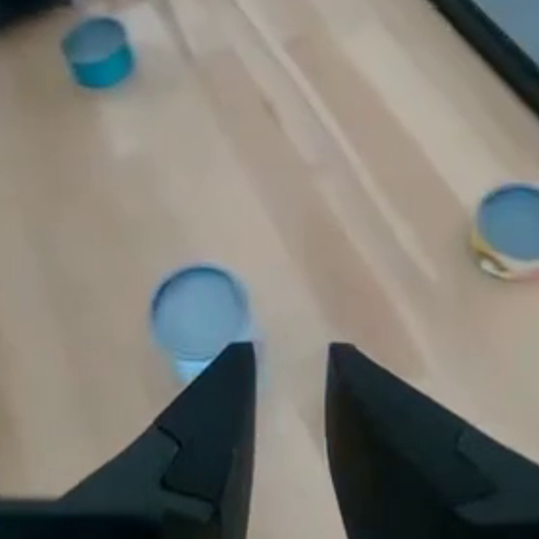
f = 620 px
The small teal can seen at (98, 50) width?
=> Roughly 6.1 cm.
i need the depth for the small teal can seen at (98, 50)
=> Roughly 58.5 cm.
